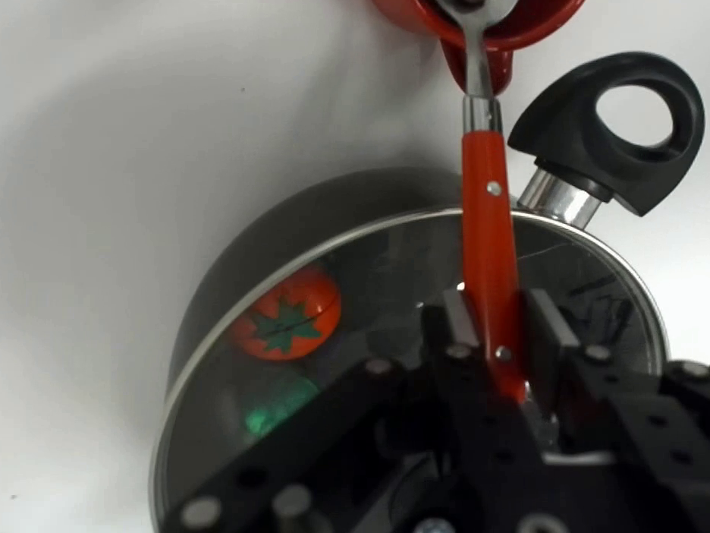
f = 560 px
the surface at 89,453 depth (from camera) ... 34.0 centimeters
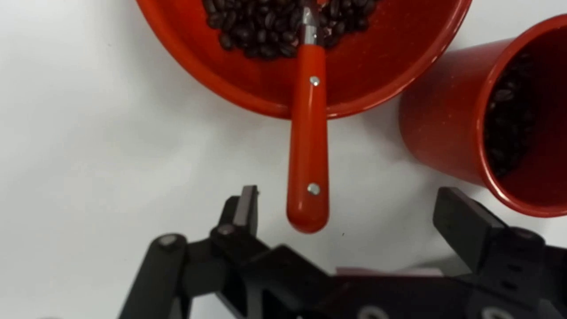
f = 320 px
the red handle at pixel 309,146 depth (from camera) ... 12.7 centimeters
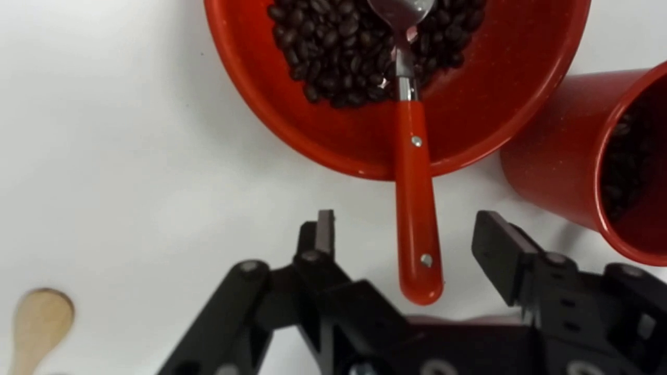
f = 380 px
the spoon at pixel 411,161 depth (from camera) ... 15.5 centimeters
